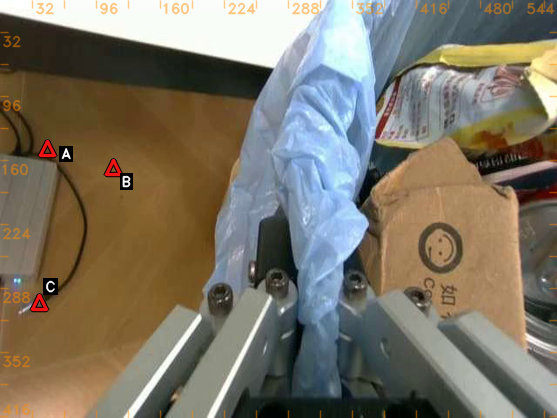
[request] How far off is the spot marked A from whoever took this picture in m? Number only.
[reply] 0.845
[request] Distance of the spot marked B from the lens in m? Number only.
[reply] 0.916
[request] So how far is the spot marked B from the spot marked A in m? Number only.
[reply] 0.179
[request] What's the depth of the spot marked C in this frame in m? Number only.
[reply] 0.716
